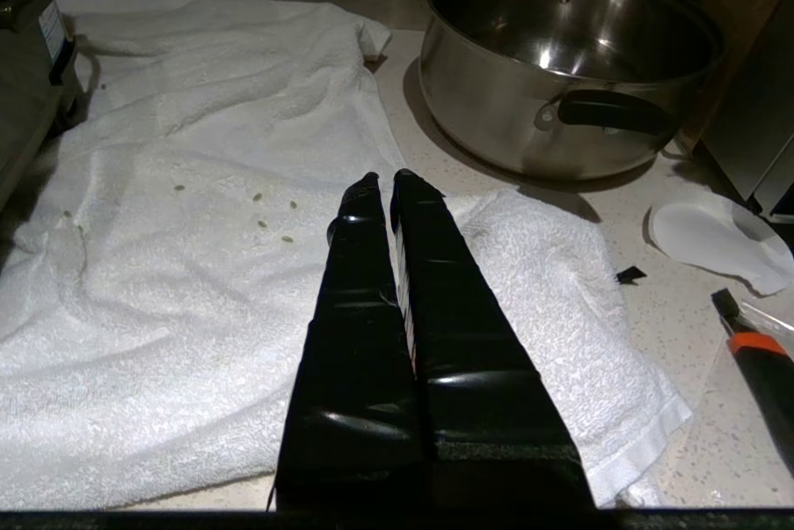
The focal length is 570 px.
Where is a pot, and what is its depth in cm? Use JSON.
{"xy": [572, 53], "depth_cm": 57.7}
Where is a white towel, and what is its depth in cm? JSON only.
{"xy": [91, 399], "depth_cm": 31.3}
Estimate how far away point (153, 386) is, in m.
0.321
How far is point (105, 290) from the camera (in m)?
0.367
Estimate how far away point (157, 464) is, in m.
0.291
